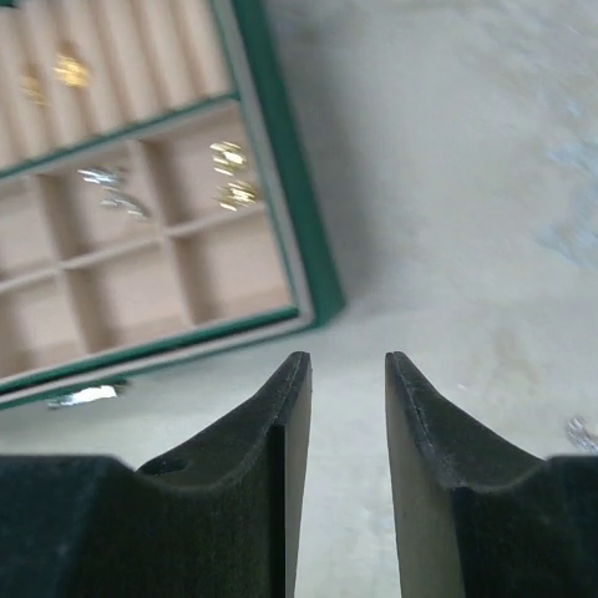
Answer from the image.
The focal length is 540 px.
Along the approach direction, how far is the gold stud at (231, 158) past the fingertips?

4.1 inches

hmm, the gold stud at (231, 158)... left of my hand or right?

left

